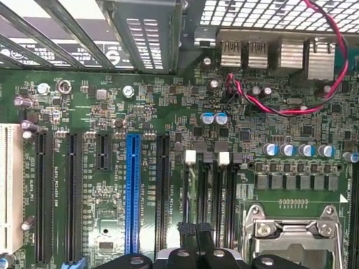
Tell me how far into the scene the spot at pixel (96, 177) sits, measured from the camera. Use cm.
19.8 cm
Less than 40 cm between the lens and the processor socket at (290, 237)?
yes
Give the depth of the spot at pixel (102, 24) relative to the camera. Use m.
0.114 m
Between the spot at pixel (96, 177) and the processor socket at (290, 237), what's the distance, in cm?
14.4 cm
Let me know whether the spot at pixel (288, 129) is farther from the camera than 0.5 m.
no
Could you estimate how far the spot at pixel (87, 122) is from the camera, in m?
0.197 m
